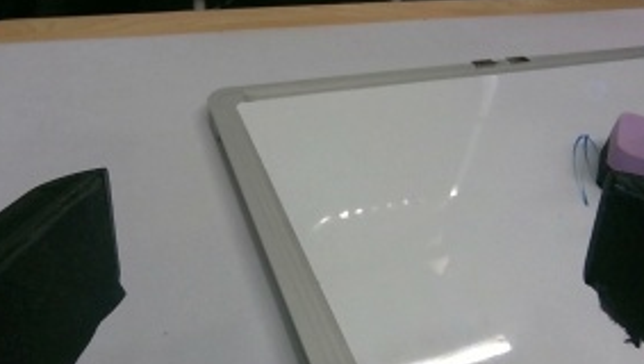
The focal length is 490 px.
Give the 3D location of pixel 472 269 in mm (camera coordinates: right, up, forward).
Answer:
(68, -40, 228)

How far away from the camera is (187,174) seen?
27.0 cm

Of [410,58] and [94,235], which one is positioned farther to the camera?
[410,58]

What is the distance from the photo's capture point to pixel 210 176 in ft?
0.888

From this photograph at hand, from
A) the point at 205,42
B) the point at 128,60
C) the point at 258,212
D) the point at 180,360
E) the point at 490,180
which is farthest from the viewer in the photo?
the point at 205,42

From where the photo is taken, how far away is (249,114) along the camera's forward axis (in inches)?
11.87

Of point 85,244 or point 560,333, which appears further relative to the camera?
point 560,333

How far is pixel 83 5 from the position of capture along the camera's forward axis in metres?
1.620

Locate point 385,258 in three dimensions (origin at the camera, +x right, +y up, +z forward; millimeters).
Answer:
(29, -35, 228)

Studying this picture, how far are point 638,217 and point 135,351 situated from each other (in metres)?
0.175

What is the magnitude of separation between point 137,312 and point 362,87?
0.690 ft

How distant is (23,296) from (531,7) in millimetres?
640

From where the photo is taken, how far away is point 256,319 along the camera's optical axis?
20.6cm

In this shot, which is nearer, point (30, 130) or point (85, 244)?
point (85, 244)

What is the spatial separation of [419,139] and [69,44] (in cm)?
27.6

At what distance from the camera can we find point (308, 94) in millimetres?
327

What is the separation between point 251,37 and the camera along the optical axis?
16.10 inches

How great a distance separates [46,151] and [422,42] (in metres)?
0.308

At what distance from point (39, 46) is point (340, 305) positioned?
1.025ft

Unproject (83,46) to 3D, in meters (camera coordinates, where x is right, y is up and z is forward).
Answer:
(-0.184, 0.105, 0.370)

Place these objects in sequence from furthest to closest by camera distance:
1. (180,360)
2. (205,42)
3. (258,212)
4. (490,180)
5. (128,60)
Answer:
(205,42) → (128,60) → (490,180) → (258,212) → (180,360)

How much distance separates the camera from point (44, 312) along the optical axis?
0.068 metres

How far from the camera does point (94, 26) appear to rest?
17.19 inches
